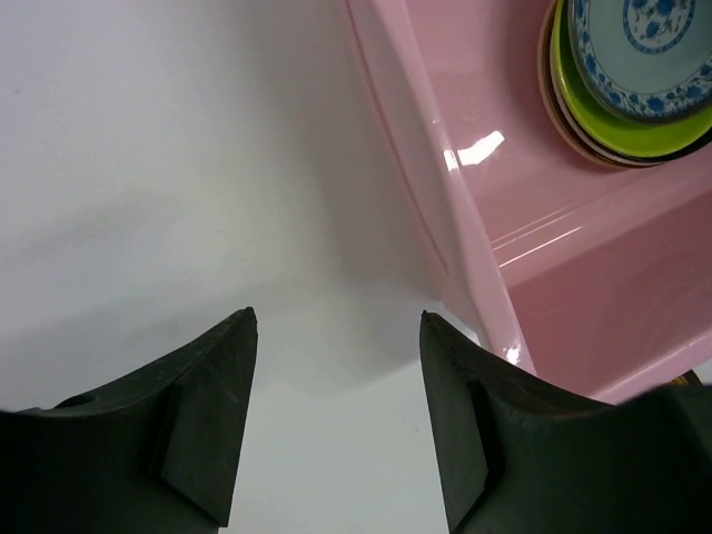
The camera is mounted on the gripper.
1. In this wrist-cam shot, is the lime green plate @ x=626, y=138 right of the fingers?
Yep.
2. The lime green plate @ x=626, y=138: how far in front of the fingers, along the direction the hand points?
17.9 cm.
